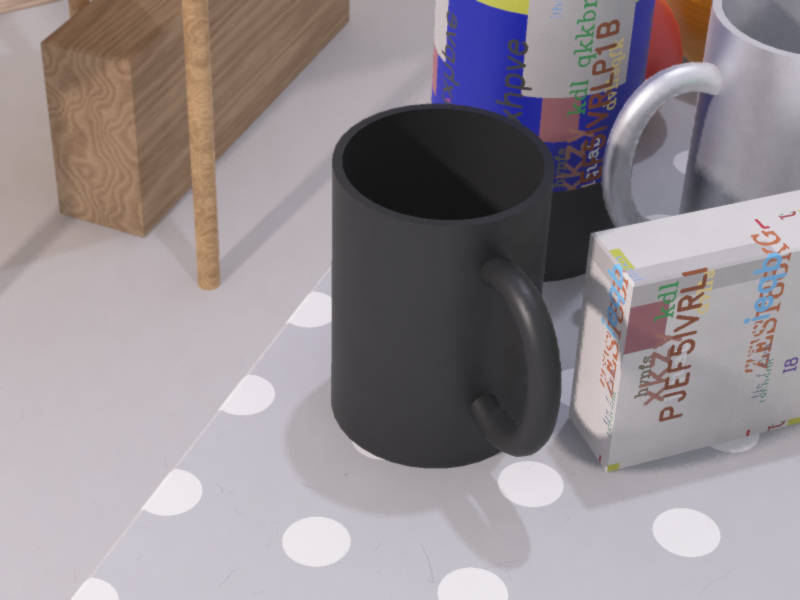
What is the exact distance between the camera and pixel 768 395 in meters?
0.547

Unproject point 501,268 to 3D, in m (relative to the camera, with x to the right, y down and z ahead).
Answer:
(0.029, -0.009, 0.487)

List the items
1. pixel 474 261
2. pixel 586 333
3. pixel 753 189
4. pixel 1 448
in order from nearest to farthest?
pixel 474 261 < pixel 586 333 < pixel 753 189 < pixel 1 448

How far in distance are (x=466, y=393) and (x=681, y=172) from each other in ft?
0.655

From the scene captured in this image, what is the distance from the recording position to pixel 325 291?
61.2cm

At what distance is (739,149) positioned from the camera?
56.7 cm

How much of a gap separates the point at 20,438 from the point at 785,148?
1413mm

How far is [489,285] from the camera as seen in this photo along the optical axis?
0.491m

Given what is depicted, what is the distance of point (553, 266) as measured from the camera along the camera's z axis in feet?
2.022

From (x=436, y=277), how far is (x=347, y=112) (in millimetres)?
1924

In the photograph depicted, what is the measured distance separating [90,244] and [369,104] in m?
0.495

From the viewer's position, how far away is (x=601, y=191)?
1.983 feet

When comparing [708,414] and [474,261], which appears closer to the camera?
[474,261]

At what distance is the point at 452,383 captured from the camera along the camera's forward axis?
519mm

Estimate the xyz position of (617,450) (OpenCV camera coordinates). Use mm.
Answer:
(69, 48, 536)

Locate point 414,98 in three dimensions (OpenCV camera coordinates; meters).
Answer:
(0.021, -0.290, 2.434)

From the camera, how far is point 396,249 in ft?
1.610

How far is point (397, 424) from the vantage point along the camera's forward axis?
0.532m

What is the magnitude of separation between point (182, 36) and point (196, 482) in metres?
1.620

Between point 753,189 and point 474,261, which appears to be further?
point 753,189

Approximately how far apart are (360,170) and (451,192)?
0.118 ft

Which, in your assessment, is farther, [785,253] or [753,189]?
[753,189]

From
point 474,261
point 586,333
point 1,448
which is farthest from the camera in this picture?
point 1,448
